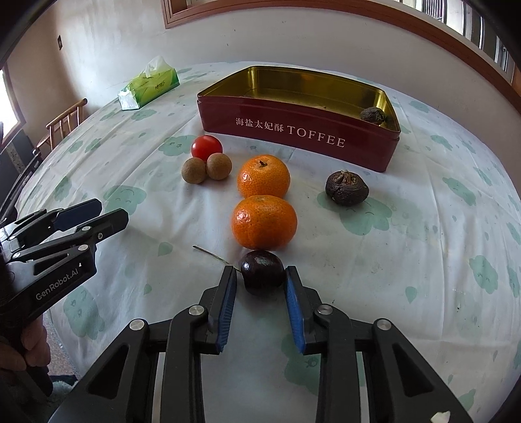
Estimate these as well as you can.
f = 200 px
If the dark cherry at [262, 272] started tipping sideways toward the dark chestnut-like fruit at [347, 188], which side of the dark cherry at [262, 272], left or right as the camera sees it, would need a brace?
right
To move the dark chestnut-like fruit at [347, 188] closer to the middle of the picture, which way would it have to go, right or left?
left
